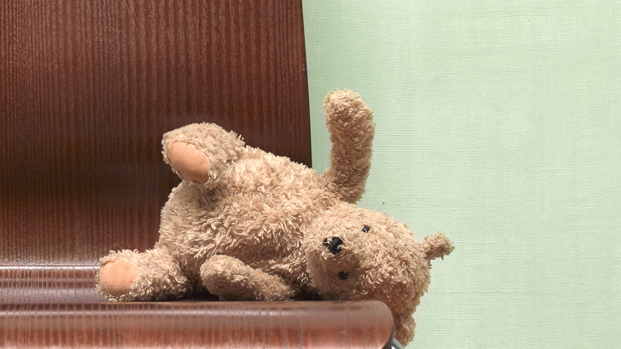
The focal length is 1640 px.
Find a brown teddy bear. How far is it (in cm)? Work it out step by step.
Location: (278, 226)
Endpoints: (108, 255), (451, 243)
Size in the image = √((451 - 108)² + (255 - 243)²) = 343 px
Physical size ≈ 26.2 cm
Depth = focal length · physical size / size in the image = 1640 · 26.2 / 343 = 125.3 cm
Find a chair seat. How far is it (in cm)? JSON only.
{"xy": [75, 328], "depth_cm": 102.8}
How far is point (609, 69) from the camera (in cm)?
157.7
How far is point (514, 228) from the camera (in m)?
1.56
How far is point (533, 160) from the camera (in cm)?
156.5
